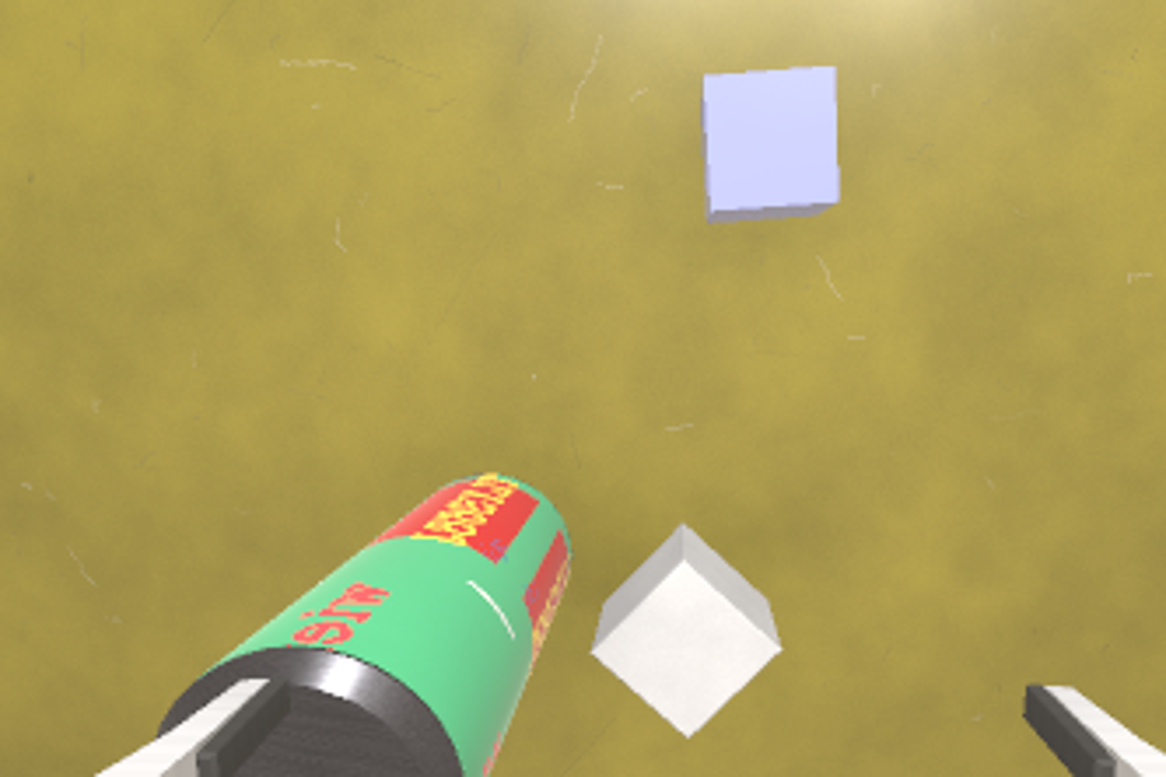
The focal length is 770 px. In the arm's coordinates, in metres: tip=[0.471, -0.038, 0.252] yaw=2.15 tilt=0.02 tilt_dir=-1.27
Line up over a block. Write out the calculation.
Block: pixel (684, 631)
Going straight down, the gripper lands at: (672, 456)
Error right in the image ≈ 0.005 m
Error up in the image ≈ -0.042 m
Image right, in the arm's axes = (cos(yaw), sin(yaw)) = (cos(2.15), sin(2.15)) = (-0.547, 0.837)
Image up, in the arm's axes = (-sin(yaw), cos(yaw)) = (-0.837, -0.547)
Move = error right × image right + error up × image up = 0.005 × (-0.547, 0.837) + (-0.042) × (-0.837, -0.547) = (0.032, 0.027) m
New position = tip + move = (0.471, -0.038) + (0.032, 0.027) = (0.503, -0.011) m
Distance to move = √(0.032² + 0.027²) = 0.042 m
Lined up already (within 0.02 m)? 0.042 ≥ 0.02, so no
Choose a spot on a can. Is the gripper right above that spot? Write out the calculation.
Can: pixel (379, 715)
Going straight down, the gripper lands at: (672, 456)
Error right in the image ≈ -0.045 m
Error up in the image ≈ -0.015 m
Image right, in the arm's axes = (cos(yaw), sin(yaw)) = (cos(2.15), sin(2.15)) = (-0.547, 0.837)
Image up, in the arm's axes = (-sin(yaw), cos(yaw)) = (-0.837, -0.547)
Move = error right × image right + error up × image up = -0.045 × (-0.547, 0.837) + (-0.015) × (-0.837, -0.547) = (0.037, -0.029) m
New position = tip + move = (0.471, -0.038) + (0.037, -0.029) = (0.508, -0.067) m
Distance to move = √(0.037² + (-0.029)²) = 0.047 m
Lined up (within 0.02 m)? 0.047 ≥ 0.02, so no
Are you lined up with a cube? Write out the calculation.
Cube: pixel (768, 145)
Going straight down, the gripper lands at: (672, 456)
Error right in the image ≈ 0.024 m
Error up in the image ≈ 0.090 m
Image right, in the arm's axes = (cos(yaw), sin(yaw)) = (cos(2.15), sin(2.15)) = (-0.547, 0.837)
Image up, in the arm's axes = (-sin(yaw), cos(yaw)) = (-0.837, -0.547)
Move = error right × image right + error up × image up = 0.024 × (-0.547, 0.837) + 0.090 × (-0.837, -0.547) = (-0.088, -0.029) m
New position = tip + move = (0.471, -0.038) + (-0.088, -0.029) = (0.383, -0.067) m
Distance to move = √((-0.088)² + (-0.029)²) = 0.093 m
Lined up (within 0.02 m)? 0.093 ≥ 0.02, so no
